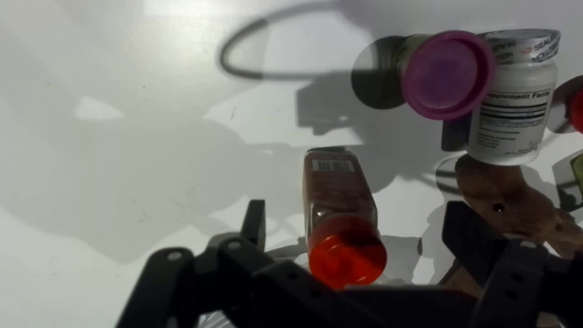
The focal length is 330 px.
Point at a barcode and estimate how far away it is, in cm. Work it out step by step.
Position in the image: (320, 165)
Edge pixels: (312, 165), (353, 166)
Size in pixels = √((353 − 312)² + (166 − 165)²) = 41 px
Real size ≈ 3.0 cm
Depth = focal length × real size ÷ size in pixels = 330 × 3.0 ÷ 41 = 24.1 cm
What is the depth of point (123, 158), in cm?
27.6
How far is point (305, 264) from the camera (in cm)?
29.9
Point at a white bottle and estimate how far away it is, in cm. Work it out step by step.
Position in the image: (511, 116)
Edge pixels: (504, 164), (524, 29)
Size in pixels = √((524 − 504)² + (164 − 29)²) = 136 px
Real size ≈ 8.8 cm
Depth = focal length × real size ÷ size in pixels = 330 × 8.8 ÷ 136 = 21.4 cm
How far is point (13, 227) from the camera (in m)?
0.310
